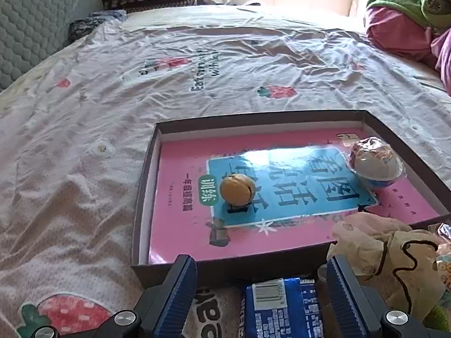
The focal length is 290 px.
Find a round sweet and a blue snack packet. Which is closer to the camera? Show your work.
Round sweet: at (236, 189), depth ≈ 26.5 cm
Blue snack packet: at (280, 312), depth ≈ 17.8 cm
Comparison: 17.8 < 26.5
Closer: blue snack packet
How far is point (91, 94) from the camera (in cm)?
45.3
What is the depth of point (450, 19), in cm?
66.2
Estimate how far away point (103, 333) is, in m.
0.065
